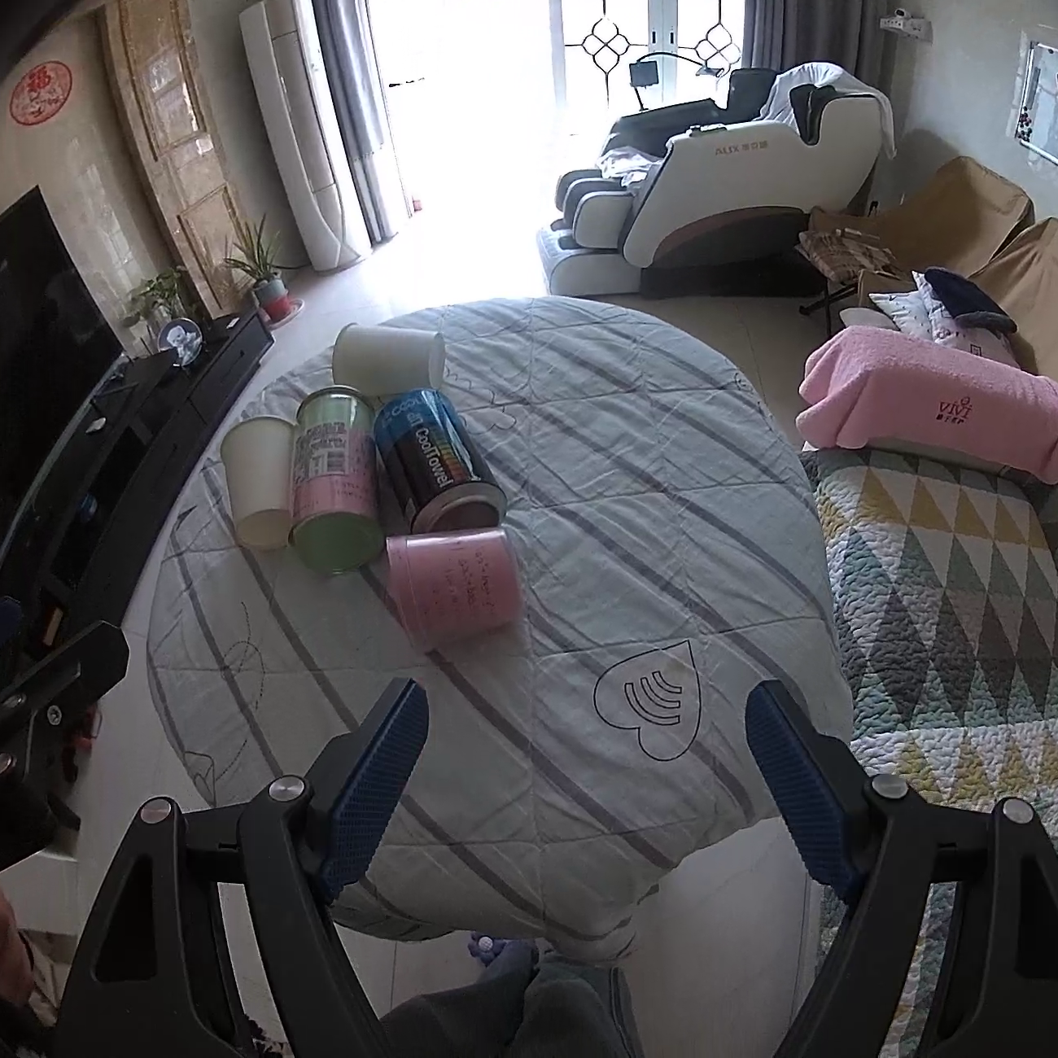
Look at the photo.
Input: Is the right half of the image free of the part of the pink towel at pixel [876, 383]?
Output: No.
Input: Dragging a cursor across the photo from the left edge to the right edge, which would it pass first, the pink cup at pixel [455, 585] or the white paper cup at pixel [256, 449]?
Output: The white paper cup.
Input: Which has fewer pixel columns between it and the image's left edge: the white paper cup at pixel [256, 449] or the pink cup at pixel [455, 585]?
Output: The white paper cup.
